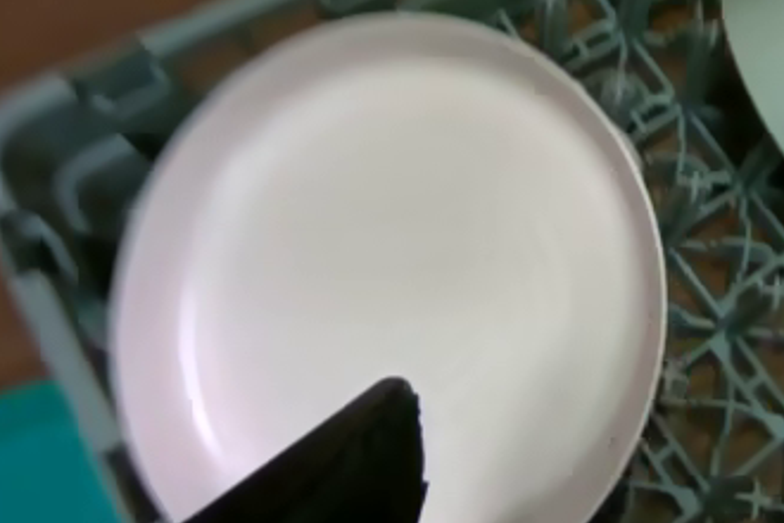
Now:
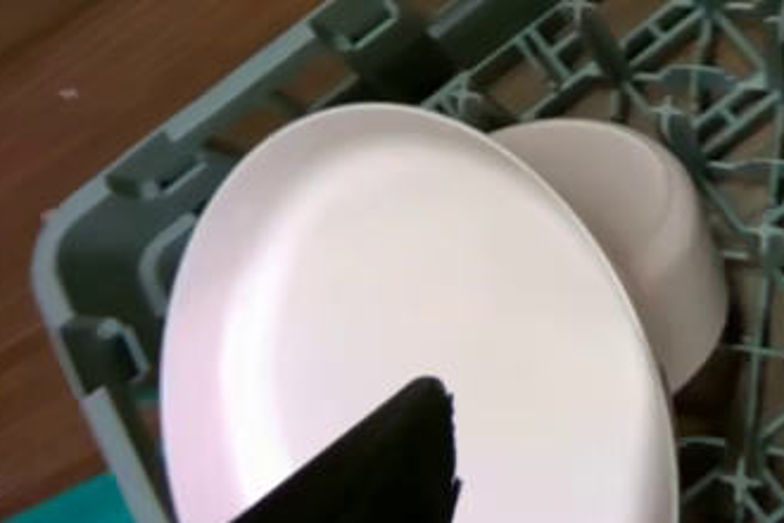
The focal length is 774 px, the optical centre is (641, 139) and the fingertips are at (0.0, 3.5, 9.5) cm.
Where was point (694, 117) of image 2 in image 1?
[625, 113]
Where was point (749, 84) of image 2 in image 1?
[658, 98]
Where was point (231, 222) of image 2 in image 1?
[225, 125]
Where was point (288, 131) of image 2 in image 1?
[320, 41]
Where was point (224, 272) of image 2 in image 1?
[206, 174]
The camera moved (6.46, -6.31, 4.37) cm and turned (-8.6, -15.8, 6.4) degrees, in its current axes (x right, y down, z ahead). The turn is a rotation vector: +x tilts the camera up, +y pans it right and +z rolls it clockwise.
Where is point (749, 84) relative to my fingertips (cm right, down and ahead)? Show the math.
Match in image 1: (658, 98)
Lens distortion: small
Without the rotation = (658, 98) rotated by (8.6, 15.8, -6.4) degrees = (869, -40)
Shift in y = -40 - 84 = -124 px
Pixels from centre = -40 - 139 = -179 px
Depth = (focal length × move down - pixels from centre × move ahead) / shift = (774 × (-6.31) - (-179) × 4.37) / (-124) = (-4883.94 - (-782.23)) / (-124) = -4101.71 / (-124) = 33.1 cm
Right of the camera = (x - centre x) × depth / focal length = (749 - 641) × 33.1 / 774 = 4.6 cm
Down from the camera = (y - centre y) × depth / focal length = (84 - 139) × 33.1 / 774 = -2.4 cm
Offset = (right, down, depth) - fingertips = (4.6, -2.4, 33.1) - (0.0, 3.5, 9.5) = (4.6, -5.9, 23.6) cm
Between the fingers? no
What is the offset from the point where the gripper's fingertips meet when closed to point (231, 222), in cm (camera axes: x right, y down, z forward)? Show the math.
Match in image 1: (225, 125)
Lens distortion: small
Without the rotation = (225, 125) rotated by (8.6, 15.8, -6.4) degrees = (462, 46)
Shift in x = 462 - 231 = 231 px
Pixels from centre = 462 - 641 = -179 px
Depth = (focal length × move right - pixels from centre × move ahead) / shift = (774 × 6.46 - (-179) × 4.37) / 231 = (5000.04 - (-782.23)) / 231 = 5782.27 / 231 = 25.0 cm
Right of the camera ≈ -13.4 cm
Down from the camera ≈ 2.7 cm
Offset = (right, down, depth) - fingertips = (-13.4, 2.7, 25.0) - (0.0, 3.5, 9.5) = (-13.4, -0.8, 15.5) cm
Between the fingers? no
